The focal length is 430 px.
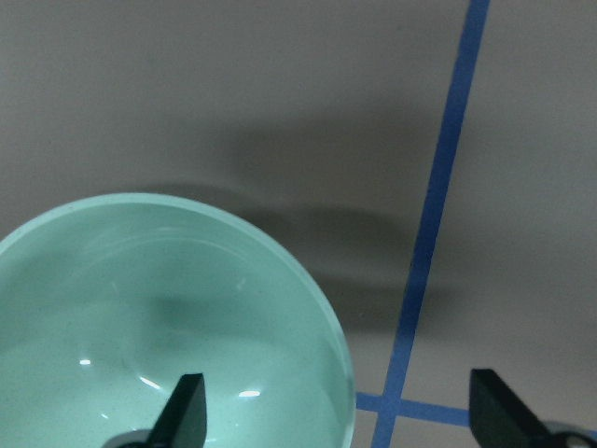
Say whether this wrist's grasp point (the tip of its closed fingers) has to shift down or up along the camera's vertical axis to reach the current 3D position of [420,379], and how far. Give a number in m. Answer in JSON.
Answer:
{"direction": "down", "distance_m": 0.021}

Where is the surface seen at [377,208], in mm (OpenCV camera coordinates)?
(37, -8, 208)

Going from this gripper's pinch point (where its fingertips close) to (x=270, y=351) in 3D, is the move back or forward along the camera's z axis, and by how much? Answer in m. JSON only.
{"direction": "forward", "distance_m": 0.048}

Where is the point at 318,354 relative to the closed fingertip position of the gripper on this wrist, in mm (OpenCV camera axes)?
(-5, -1, 30)

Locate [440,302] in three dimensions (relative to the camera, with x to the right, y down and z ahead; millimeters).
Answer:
(70, 38, 215)

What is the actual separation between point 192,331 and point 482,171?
159 mm

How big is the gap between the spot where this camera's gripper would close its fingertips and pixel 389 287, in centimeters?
6.8

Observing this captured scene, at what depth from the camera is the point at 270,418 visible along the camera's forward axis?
203mm

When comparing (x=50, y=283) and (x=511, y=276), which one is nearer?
(x=50, y=283)

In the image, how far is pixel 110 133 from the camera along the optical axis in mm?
205

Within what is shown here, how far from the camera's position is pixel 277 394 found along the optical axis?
0.671 feet

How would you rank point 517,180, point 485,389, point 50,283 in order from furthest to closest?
point 517,180
point 50,283
point 485,389

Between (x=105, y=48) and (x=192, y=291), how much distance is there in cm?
12.0

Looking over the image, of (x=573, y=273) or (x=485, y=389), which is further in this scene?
(x=573, y=273)

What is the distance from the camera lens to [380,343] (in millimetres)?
219

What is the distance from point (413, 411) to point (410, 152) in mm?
132

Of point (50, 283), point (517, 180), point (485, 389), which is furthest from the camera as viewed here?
point (517, 180)

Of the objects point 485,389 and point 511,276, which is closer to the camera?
point 485,389

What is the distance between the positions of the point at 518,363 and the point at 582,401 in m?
0.04

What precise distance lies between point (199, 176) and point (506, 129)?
0.15m

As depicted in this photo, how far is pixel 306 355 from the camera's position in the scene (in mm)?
197

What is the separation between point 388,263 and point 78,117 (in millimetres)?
164

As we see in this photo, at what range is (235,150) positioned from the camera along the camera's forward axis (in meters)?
0.20

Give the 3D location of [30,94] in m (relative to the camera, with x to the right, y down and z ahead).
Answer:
(-0.127, -0.062, 0.203)

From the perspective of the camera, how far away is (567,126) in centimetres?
20.2

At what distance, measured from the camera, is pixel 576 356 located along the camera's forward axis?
8.59 inches

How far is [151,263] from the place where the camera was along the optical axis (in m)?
0.20
